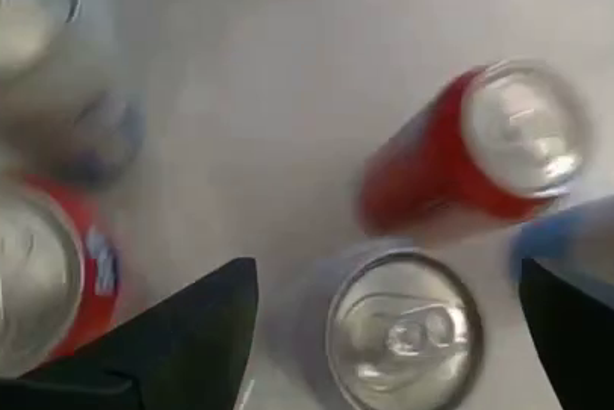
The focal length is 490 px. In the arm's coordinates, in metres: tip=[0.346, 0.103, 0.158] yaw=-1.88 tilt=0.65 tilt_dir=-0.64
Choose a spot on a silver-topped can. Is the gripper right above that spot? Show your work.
Silver-topped can: at (404, 336)
Spot straight below the gripper: (345, 287)
Gap right in the picture ≈ 0.020 m
Gap up in the picture ≈ -0.014 m
Picture right, in the arm's axes = (cos(yaw), sin(yaw)) = (cos(-1.88), sin(-1.88)) = (-0.304, -0.953)
Picture up, in the arm's axes = (-sin(yaw), cos(yaw)) = (0.953, -0.304)
Move = gap right · picture right + gap up · picture up = 0.020 · (-0.304, -0.953) + (-0.014) · (0.953, -0.304) = (-0.019, -0.015) m
Goal = tip + move = (0.346, 0.103) + (-0.019, -0.015) = (0.327, 0.088) m
Length of the move = √((-0.019)² + (-0.015)²) = 0.024 m
Lined up (within 0.02 m)? 0.024 ≥ 0.02, so no
